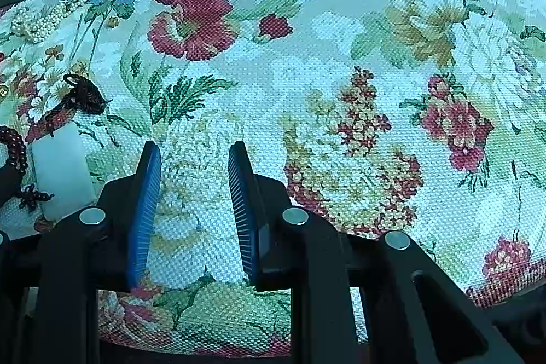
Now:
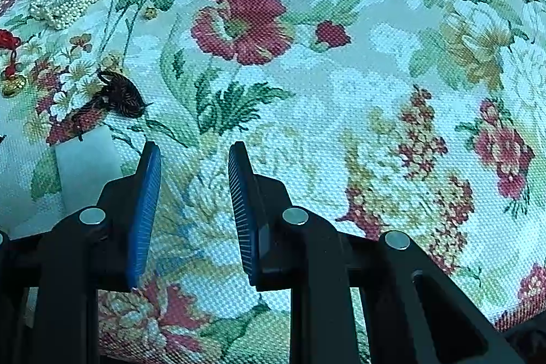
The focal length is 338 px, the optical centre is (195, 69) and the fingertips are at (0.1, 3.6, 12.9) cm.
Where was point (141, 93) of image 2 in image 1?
[102, 92]
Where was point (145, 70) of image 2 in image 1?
[107, 72]
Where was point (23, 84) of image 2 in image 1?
[6, 93]
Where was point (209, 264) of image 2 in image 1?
[160, 238]
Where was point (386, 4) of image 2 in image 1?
out of view
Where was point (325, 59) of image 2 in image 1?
[267, 50]
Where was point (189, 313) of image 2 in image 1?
[143, 285]
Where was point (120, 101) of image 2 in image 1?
[84, 100]
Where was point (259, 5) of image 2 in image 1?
[208, 7]
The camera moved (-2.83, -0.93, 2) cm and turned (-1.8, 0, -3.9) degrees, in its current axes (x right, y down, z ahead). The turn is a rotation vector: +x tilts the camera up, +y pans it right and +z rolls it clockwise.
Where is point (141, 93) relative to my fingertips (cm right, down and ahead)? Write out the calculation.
In image 1: (102, 92)
Lens distortion: small
With the camera's turn undone = (102, 92) rotated by (1.8, 0, 3.9) degrees = (101, 75)
Disparity in x = 101 - 141 = -40 px
Pixels from centre = 101 - 195 = -94 px
Depth = (focal length · move right - pixels from centre · move ahead) / disparity = (338 · (-2.83) - (-94) · 2) / (-40) = (-956.54 - (-188)) / (-40) = -768.54 / (-40) = 19.2 cm
Right of the camera = (x - centre x) · depth / focal length = (141 - 195) · 19.2 / 338 = -3.1 cm
Down from the camera = (y - centre y) · depth / focal length = (93 - 69) · 19.2 / 338 = 1.4 cm
From the fingertips = (right, down, depth) - fingertips = (-3.1, 1.4, 19.2) - (0.1, 3.6, 12.9) = (-3.2, -2.2, 6.3) cm
Between the fingers? no
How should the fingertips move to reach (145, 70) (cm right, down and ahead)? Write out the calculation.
In image 1: (107, 72)
Lens distortion: small
With the camera's turn undone = (107, 72) rotated by (1.8, 0, 3.9) degrees = (107, 55)
Disparity in x = 107 - 145 = -38 px
Pixels from centre = 107 - 195 = -88 px
Depth = (focal length · move right - pixels from centre · move ahead) / disparity = (338 · (-2.83) - (-88) · 2) / (-38) = (-956.54 - (-176)) / (-38) = -780.54 / (-38) = 20.5 cm
Right of the camera = (x - centre x) · depth / focal length = (145 - 195) · 20.5 / 338 = -3.0 cm
Down from the camera = (y - centre y) · depth / focal length = (70 - 69) · 20.5 / 338 = 0.1 cm
From the fingertips = (right, down, depth) - fingertips = (-3.0, 0.1, 20.5) - (0.1, 3.6, 12.9) = (-3.1, -3.5, 7.6) cm
Between the fingers? no
